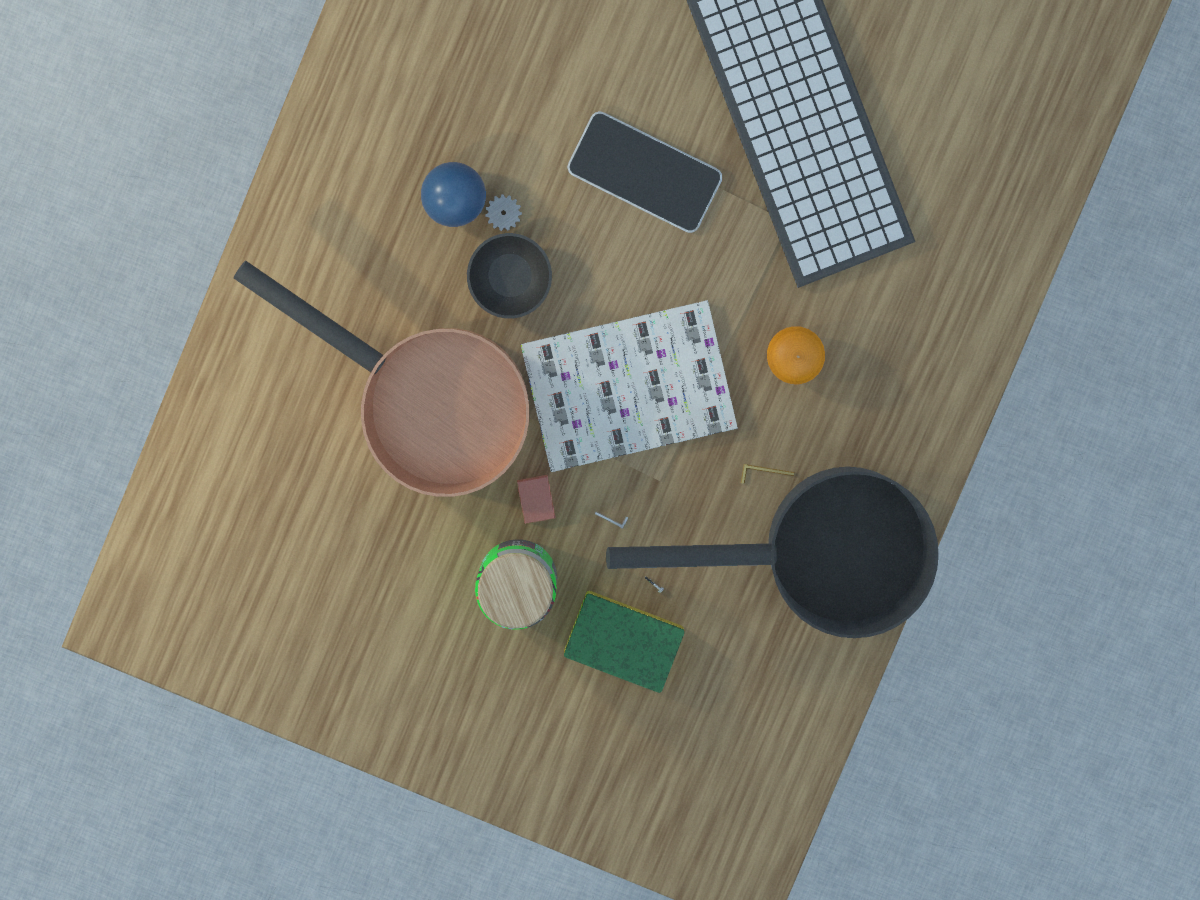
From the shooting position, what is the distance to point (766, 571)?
3.275 meters

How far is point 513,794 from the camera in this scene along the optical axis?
3.291 metres

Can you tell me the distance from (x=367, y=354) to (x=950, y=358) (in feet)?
1.989

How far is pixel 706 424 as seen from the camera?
325.0 centimetres

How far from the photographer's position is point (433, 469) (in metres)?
3.260

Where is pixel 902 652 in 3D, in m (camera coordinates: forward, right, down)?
(4.057, 0.391, 0.262)

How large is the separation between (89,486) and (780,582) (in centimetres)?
115.1

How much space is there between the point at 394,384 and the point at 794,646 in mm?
499

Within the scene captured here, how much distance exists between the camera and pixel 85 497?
159.02 inches

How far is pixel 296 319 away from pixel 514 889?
1.184 metres

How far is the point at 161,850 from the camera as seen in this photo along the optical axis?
4.073m

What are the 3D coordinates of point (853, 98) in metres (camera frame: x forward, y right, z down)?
(3.226, 0.260, -0.361)

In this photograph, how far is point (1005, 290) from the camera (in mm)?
3254

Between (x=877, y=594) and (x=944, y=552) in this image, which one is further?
(x=944, y=552)

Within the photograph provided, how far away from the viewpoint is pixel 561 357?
324.4 centimetres

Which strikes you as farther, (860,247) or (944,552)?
(944,552)

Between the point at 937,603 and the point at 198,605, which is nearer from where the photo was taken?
the point at 198,605
